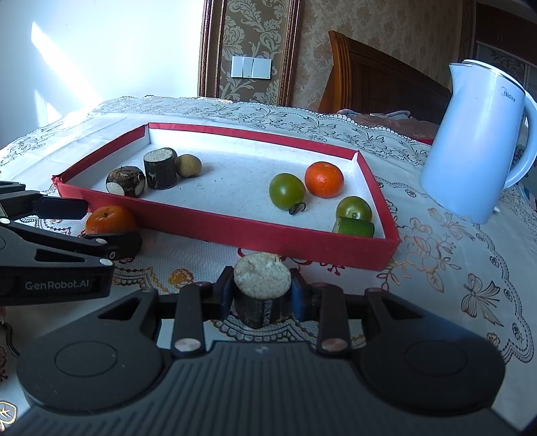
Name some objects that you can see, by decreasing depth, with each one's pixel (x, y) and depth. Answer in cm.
1. brown wooden headboard: [363, 78], 109.9 cm
2. white light switch: [261, 69], 90.3 cm
3. white light switch: [247, 65], 86.9 cm
4. white light switch: [237, 62], 84.4 cm
5. red and white box: [229, 203], 24.2 cm
6. green tomato: [286, 191], 22.3 cm
7. green tomato: [354, 207], 20.8 cm

